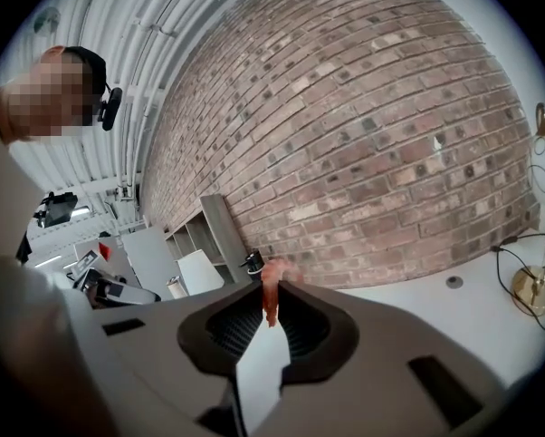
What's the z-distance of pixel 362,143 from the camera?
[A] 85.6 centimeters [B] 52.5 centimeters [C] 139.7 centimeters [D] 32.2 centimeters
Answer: [D]
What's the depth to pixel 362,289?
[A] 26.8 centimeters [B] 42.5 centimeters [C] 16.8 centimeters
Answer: [B]
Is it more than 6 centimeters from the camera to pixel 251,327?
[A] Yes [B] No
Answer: [A]
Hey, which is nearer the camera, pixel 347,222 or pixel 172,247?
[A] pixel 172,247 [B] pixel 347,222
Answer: [B]
